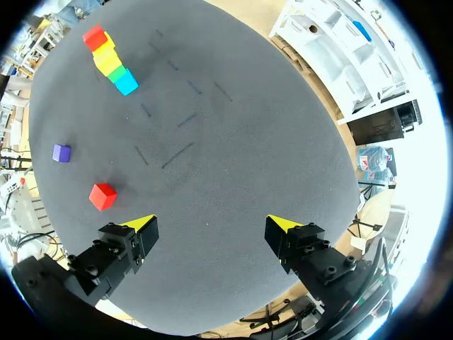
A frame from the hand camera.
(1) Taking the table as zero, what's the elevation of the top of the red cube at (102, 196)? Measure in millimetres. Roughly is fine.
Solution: 33
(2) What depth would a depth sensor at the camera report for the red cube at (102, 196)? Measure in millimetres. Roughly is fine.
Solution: 165
